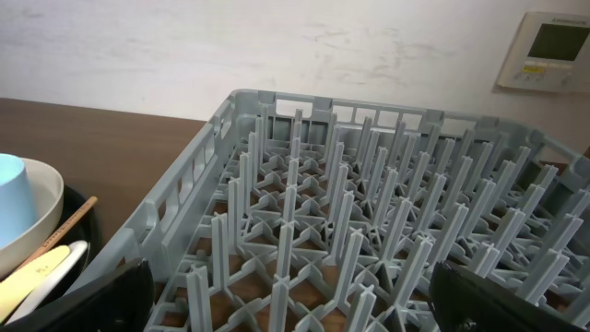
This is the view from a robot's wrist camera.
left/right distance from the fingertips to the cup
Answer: left by 9.7 in
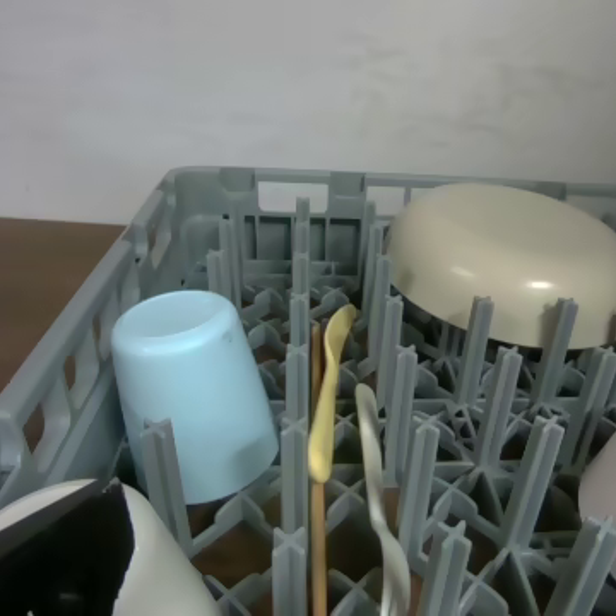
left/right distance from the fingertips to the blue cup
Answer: left by 3.4 in
